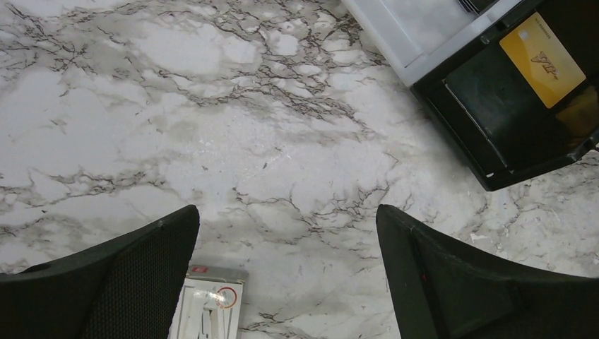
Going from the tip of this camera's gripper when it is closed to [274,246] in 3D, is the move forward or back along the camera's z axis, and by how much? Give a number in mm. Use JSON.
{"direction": "forward", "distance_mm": 138}

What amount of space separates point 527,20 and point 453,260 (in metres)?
0.343

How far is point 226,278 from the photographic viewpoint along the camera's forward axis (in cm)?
25.9

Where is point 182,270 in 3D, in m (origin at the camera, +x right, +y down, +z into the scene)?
(-0.050, 0.041, 0.128)

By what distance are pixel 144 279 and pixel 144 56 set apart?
254 millimetres

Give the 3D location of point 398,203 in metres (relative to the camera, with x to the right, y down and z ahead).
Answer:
(0.093, 0.029, 0.297)

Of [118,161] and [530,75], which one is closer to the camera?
[118,161]

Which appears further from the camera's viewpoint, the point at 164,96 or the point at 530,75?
the point at 530,75

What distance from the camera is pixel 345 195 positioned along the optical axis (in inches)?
11.55

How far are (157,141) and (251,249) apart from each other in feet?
0.435

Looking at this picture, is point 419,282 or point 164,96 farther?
point 164,96

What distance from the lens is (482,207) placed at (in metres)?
0.303

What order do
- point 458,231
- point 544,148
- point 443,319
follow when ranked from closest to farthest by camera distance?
1. point 443,319
2. point 544,148
3. point 458,231

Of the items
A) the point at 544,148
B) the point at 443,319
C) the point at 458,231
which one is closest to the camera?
the point at 443,319

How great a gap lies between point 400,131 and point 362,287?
0.155 meters

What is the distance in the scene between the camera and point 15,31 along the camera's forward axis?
0.901ft

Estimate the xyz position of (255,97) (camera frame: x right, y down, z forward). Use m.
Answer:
(-0.045, -0.072, 0.289)

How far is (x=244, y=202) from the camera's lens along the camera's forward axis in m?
0.286

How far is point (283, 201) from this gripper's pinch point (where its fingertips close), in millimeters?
140

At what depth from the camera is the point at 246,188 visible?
287 millimetres

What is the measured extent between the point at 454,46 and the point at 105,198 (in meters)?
0.326

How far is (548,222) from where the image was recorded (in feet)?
1.011

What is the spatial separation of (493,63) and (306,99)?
0.191 meters

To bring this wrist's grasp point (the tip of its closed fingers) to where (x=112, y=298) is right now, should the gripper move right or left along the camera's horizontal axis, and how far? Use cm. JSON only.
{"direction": "left", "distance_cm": 4.3}

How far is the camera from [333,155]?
0.293 metres

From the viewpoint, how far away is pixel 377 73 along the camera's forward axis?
298 millimetres

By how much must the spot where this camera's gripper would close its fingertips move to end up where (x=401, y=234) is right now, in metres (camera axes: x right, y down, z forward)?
(0.045, 0.004, -0.034)
